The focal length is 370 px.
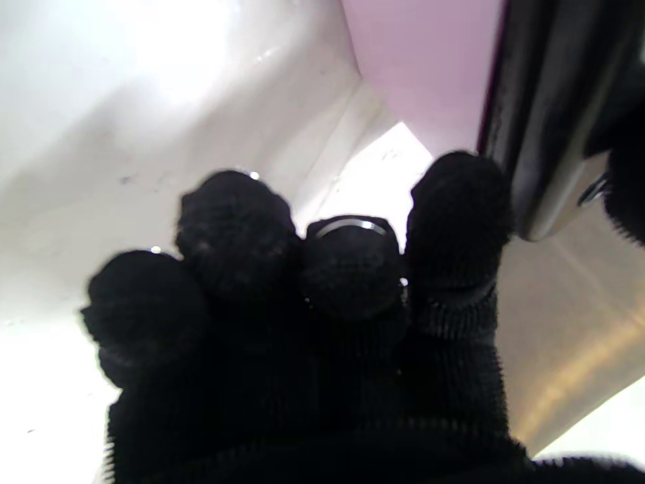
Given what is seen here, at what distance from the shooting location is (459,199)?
70 mm

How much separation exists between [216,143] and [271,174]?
0.028 metres

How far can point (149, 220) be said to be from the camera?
130mm

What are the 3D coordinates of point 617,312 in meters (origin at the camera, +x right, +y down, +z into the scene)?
(0.261, 0.062, 0.303)

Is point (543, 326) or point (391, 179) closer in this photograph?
point (391, 179)

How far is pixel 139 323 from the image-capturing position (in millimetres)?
73

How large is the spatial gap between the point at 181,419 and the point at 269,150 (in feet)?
0.294

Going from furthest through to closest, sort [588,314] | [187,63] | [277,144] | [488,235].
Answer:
[588,314], [277,144], [187,63], [488,235]

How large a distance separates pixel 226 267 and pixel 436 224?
0.044 m

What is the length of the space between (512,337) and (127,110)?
342 millimetres

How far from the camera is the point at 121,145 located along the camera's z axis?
0.342 ft

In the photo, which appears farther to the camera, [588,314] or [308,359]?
[588,314]

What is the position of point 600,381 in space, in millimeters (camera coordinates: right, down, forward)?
(234, 117, 289)

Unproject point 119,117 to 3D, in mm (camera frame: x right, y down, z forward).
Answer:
(-52, -32, 98)

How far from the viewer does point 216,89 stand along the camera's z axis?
0.346 feet

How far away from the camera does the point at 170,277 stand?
7.7 centimetres

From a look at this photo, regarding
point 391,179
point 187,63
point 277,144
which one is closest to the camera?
point 187,63

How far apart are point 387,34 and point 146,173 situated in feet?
0.264

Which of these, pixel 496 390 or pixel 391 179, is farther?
pixel 391 179

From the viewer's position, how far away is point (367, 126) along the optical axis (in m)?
0.151

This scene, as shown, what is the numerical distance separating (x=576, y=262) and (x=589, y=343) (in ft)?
0.245

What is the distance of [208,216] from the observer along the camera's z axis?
0.256ft

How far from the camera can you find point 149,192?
12.1cm
